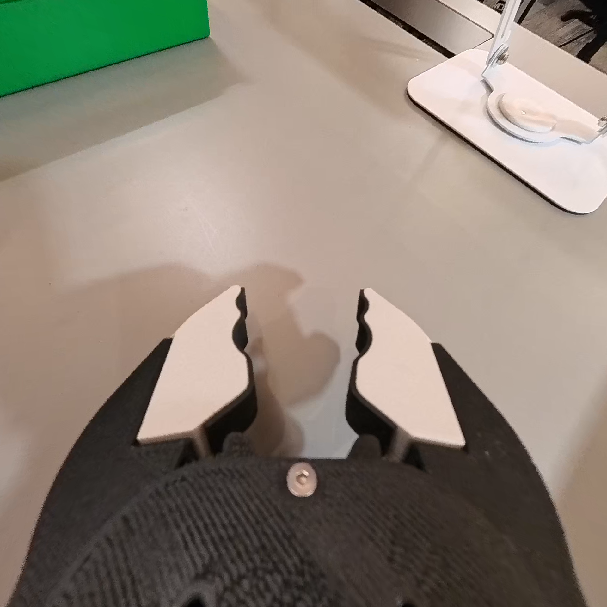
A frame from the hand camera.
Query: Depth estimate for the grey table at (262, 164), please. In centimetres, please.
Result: 22 centimetres.
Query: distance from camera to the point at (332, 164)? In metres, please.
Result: 0.23 metres.
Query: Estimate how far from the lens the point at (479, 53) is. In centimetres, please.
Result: 32 centimetres.
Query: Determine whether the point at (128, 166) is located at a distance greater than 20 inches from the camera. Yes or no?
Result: No.
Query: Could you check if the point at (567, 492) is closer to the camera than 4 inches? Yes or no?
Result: No.
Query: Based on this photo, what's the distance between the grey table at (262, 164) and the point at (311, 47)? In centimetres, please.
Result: 19 centimetres.
